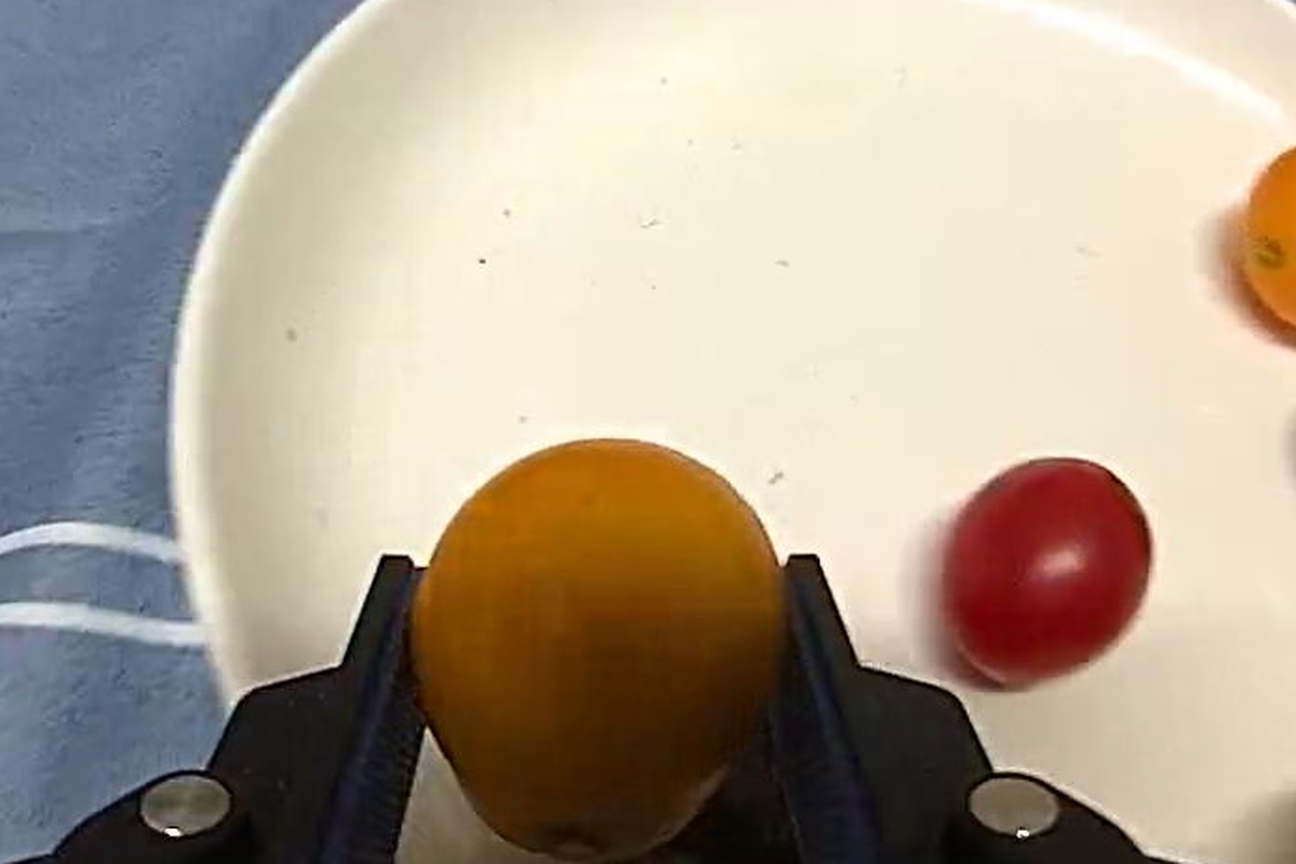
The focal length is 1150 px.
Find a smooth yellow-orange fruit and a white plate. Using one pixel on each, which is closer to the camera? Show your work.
Smooth yellow-orange fruit: at (594, 609), depth ≈ 9.5 cm
White plate: at (845, 180), depth ≈ 21.8 cm
Depths: 9.5 < 21.8
Answer: smooth yellow-orange fruit
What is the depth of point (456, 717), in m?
0.097
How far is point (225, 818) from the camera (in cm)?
7.5
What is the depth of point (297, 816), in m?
0.078
